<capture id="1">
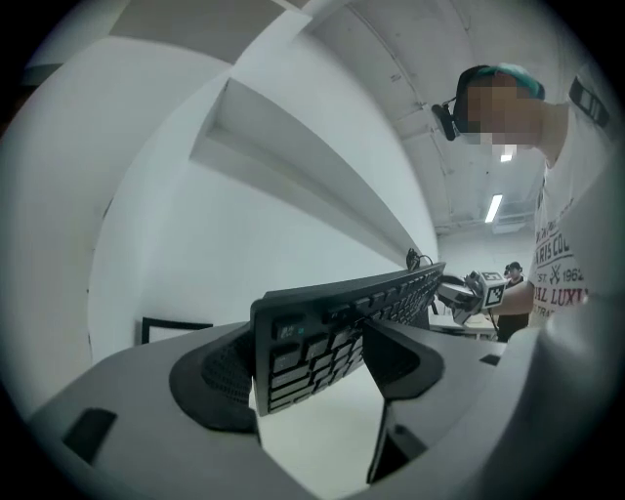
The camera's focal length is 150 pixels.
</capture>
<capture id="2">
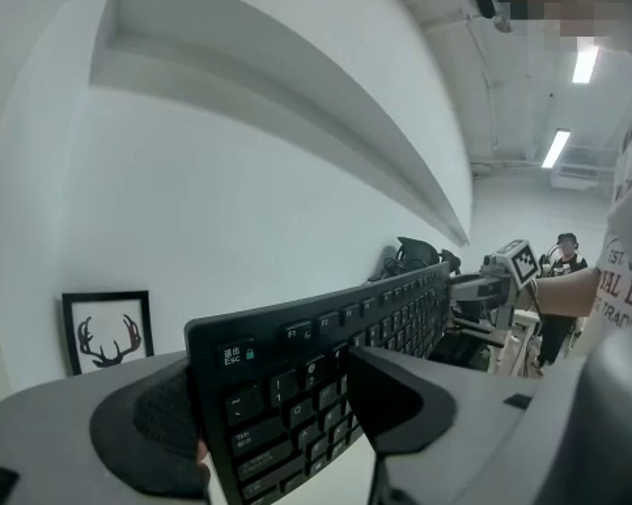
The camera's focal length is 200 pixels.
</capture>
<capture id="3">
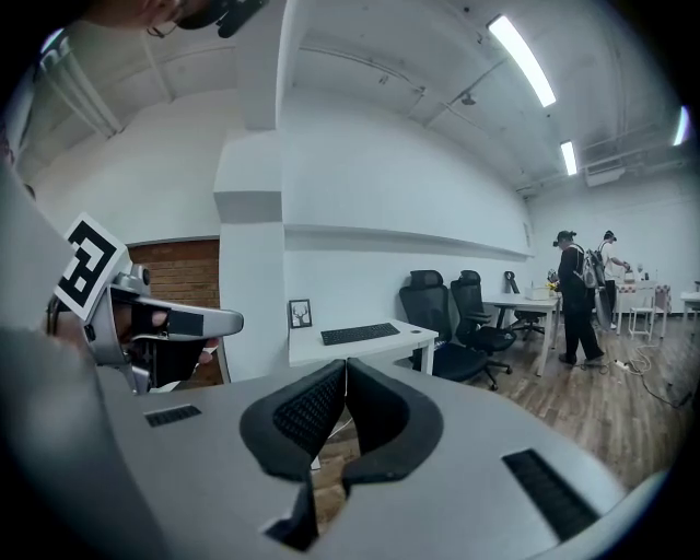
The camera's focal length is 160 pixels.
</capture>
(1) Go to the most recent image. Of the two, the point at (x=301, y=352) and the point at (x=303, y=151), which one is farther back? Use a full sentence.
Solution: When the point at (x=301, y=352) and the point at (x=303, y=151) are compared by camera distance, the farther is the point at (x=303, y=151).
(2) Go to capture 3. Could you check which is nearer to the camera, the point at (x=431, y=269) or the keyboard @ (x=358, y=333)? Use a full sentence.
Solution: Of the point at (x=431, y=269) and the keyboard @ (x=358, y=333), the lower depth value goes to the keyboard @ (x=358, y=333).
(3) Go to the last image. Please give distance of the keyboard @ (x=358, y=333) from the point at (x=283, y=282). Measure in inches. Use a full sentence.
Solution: Measured point to point, the keyboard @ (x=358, y=333) and the point at (x=283, y=282) are 21.2 in apart.
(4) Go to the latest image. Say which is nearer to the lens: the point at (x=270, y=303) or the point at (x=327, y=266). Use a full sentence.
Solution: Between the point at (x=270, y=303) and the point at (x=327, y=266), the lens is nearest to the point at (x=270, y=303).
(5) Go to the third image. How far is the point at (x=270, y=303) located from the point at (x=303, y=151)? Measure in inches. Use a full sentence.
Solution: Going straight from the point at (x=270, y=303) to the point at (x=303, y=151) covers 45.8 in.
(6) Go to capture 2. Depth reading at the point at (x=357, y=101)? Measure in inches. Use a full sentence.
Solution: Measured from the camera, the point at (x=357, y=101) is 18.3 in away.
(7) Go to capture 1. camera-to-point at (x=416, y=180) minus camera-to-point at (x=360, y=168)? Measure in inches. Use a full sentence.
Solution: The depth of the point at (x=416, y=180) exceeds that of the point at (x=360, y=168) by 51.6 in.
